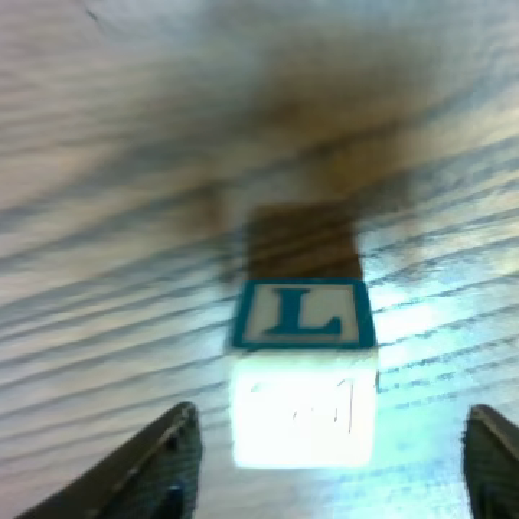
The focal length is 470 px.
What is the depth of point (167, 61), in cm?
9.3
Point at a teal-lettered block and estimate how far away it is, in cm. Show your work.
Location: (300, 312)
Edges: (237, 313), (371, 313)
Size in the image = 371 - 237 = 134 px
Real size ≈ 2.9 cm
Distance = focal length × real size / size in the image = 470 × 2.9 / 134 = 10.2 cm
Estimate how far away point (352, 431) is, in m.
0.097
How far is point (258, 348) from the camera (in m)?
0.090
